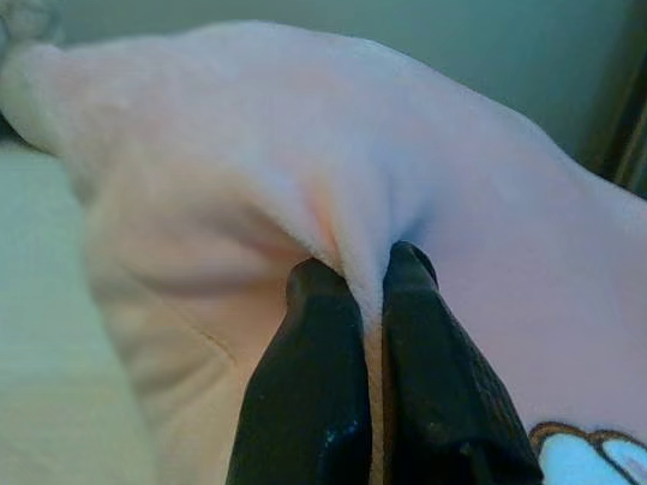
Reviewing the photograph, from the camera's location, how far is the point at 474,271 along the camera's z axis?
0.412 ft

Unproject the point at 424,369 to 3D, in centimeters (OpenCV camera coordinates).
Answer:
(1.3, 1.7, 6.5)

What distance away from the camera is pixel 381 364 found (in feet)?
0.233

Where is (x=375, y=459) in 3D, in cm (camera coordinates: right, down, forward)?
(0.7, 3.0, 6.8)

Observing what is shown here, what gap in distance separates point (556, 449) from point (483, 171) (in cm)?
8.2

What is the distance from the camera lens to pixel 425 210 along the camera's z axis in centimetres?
11.4

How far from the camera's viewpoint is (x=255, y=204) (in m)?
0.101

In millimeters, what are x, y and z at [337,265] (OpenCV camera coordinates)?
(2, 4, 80)

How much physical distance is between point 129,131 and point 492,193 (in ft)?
0.396

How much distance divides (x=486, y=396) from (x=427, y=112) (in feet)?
0.382

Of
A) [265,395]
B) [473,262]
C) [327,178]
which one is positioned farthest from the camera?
[473,262]

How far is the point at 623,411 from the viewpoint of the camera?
110mm

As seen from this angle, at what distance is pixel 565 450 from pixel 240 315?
7.4 cm

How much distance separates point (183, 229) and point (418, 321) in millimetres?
72

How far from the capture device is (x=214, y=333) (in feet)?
0.400

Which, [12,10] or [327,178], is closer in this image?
[327,178]

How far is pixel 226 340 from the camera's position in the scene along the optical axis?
0.393 feet

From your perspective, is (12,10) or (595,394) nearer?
(595,394)

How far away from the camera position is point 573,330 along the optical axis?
0.125m

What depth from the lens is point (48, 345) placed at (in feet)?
1.507

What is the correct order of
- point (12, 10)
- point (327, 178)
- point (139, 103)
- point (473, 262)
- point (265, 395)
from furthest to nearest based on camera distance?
point (12, 10)
point (139, 103)
point (473, 262)
point (327, 178)
point (265, 395)
